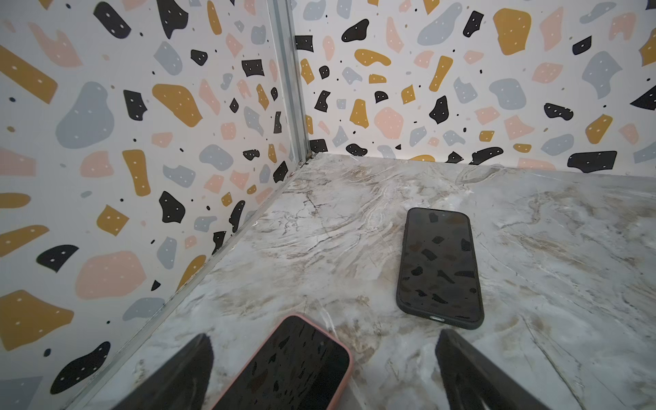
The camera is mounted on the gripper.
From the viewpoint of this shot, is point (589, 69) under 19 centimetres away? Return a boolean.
False
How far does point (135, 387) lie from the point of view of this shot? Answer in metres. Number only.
0.193
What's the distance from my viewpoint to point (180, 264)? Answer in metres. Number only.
0.323
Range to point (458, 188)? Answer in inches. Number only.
14.3
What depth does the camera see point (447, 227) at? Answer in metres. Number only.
0.284
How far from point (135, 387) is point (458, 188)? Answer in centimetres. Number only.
44.5
